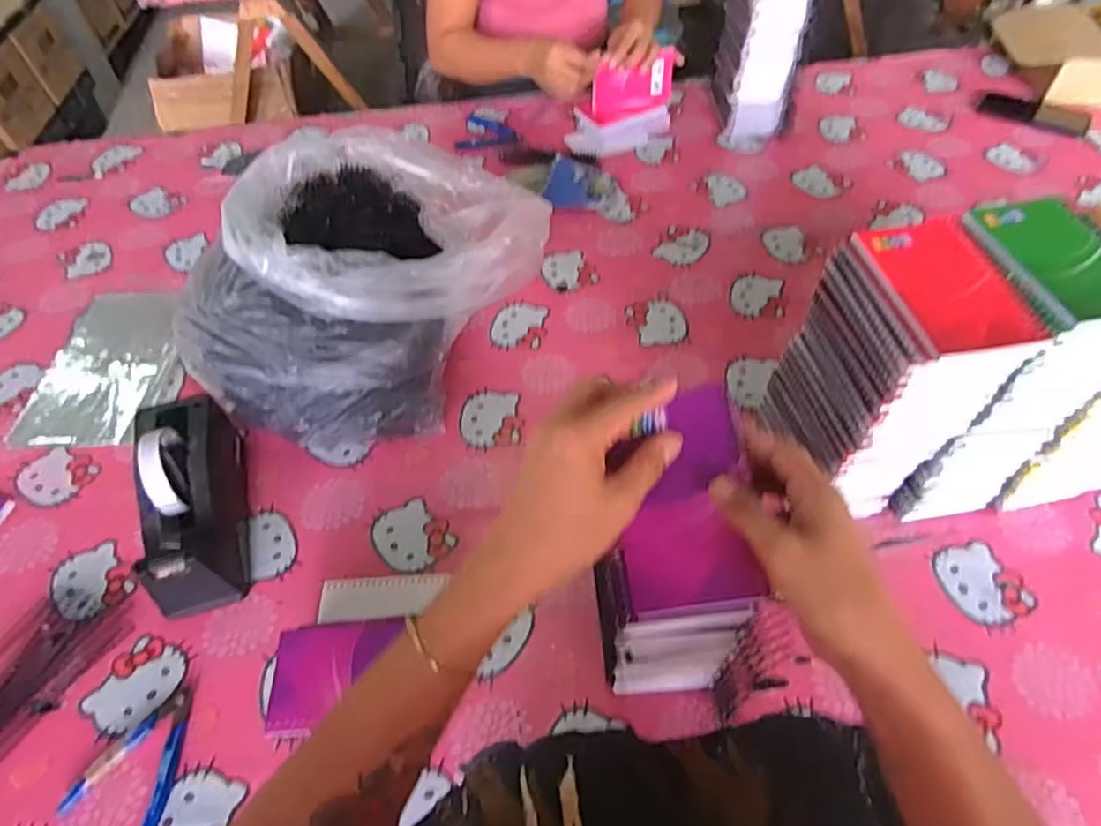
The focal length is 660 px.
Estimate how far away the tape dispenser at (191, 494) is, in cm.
64.9
